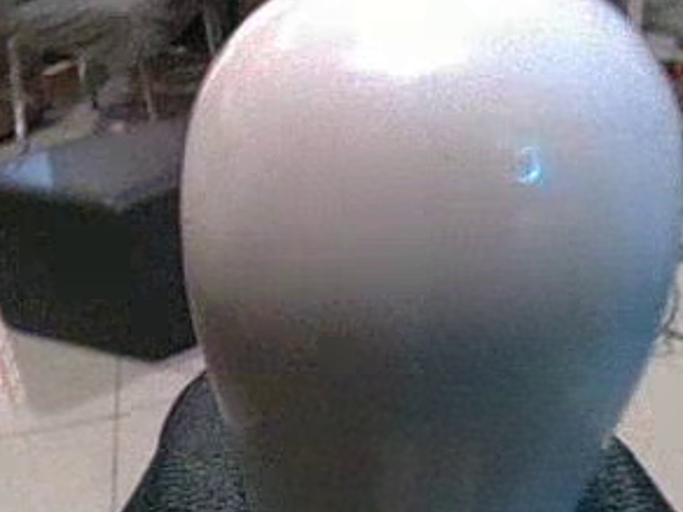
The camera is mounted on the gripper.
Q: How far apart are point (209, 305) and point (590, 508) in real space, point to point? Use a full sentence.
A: The distance separating point (209, 305) and point (590, 508) is roughly 0.032 m.
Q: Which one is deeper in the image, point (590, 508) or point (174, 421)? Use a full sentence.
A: Of the pair point (174, 421) and point (590, 508), the one farther out is point (174, 421).
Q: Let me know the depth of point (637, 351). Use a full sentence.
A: The camera is separated from point (637, 351) by 0.062 m.
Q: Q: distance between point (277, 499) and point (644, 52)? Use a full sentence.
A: In the real scene, point (277, 499) and point (644, 52) are separated by 0.042 m, point to point.
